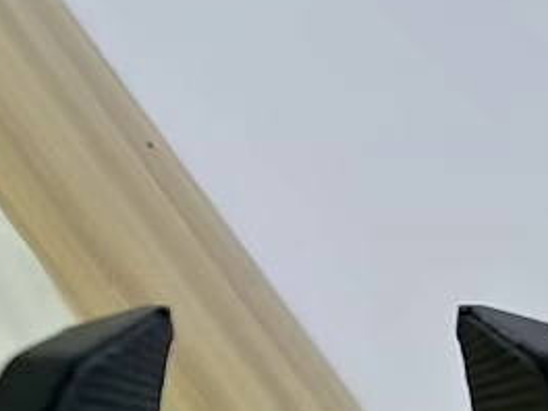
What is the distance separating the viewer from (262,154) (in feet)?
2.056

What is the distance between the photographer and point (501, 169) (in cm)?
58.2

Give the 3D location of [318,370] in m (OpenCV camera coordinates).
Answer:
(0.041, 0.153, 0.571)

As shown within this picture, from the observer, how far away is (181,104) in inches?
25.36

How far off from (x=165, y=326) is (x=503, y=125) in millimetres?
548

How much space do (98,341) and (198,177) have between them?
56.8 cm

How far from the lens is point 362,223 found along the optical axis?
600 mm

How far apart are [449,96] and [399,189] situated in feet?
0.313

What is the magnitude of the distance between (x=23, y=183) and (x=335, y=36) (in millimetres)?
359

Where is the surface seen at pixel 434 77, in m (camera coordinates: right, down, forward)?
(0.148, -0.116, 0.603)

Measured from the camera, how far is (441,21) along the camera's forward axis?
0.607m

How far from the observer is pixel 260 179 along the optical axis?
625 mm

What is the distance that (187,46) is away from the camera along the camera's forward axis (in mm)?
646

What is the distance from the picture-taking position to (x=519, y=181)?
1.898 feet

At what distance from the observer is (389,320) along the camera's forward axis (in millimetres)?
586

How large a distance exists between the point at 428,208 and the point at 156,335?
20.62 inches

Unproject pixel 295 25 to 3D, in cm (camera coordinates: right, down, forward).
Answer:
(2.0, -17.0, 62.9)
